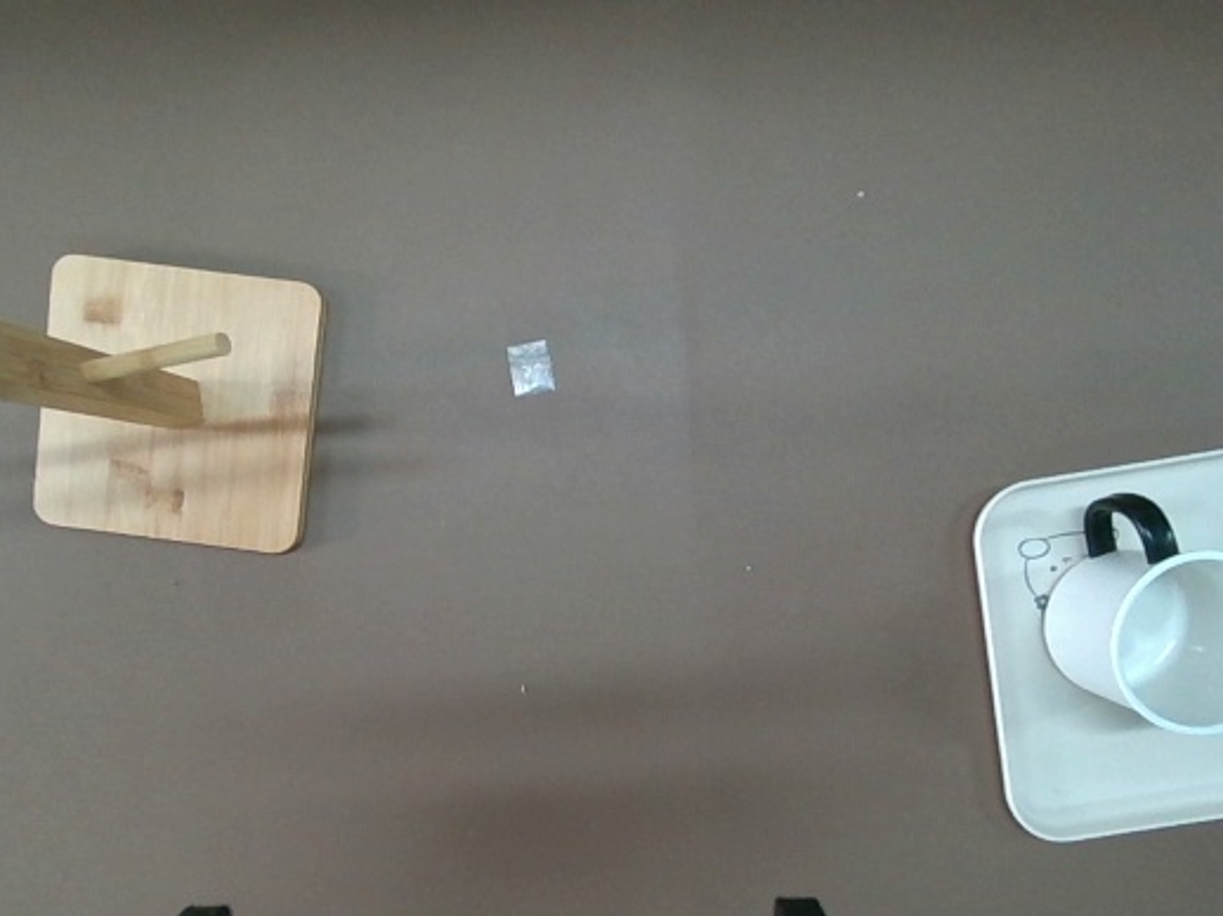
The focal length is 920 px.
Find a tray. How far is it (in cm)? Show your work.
Location: (1087, 768)
Edges: (1140, 465), (1185, 823)
Size in the image = sqrt((1185 - 1140)**2 + (823 - 465)**2) = 361 px
True size ~ 21.6 cm
Distance from the camera = focal length * true size / size in the image = 920 * 21.6 / 361 = 55.0 cm
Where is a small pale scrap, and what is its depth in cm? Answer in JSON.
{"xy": [530, 364], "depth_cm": 53.4}
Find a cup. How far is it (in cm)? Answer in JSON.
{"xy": [1176, 636], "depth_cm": 53.5}
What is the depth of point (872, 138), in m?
0.520
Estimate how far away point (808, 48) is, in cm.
51.7
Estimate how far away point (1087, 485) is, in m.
0.529
